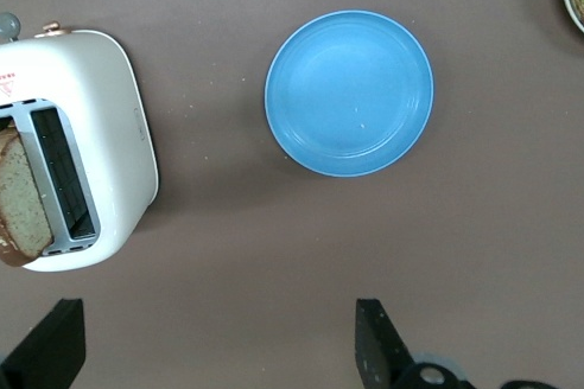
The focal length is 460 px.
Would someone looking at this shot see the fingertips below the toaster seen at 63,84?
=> yes
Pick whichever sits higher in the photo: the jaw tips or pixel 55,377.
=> the jaw tips
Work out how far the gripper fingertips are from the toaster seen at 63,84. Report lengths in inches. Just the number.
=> 11.9
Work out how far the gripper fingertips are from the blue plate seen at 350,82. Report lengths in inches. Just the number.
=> 16.8
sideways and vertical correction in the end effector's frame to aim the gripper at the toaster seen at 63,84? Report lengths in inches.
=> 6.1 to the left and 3.3 up
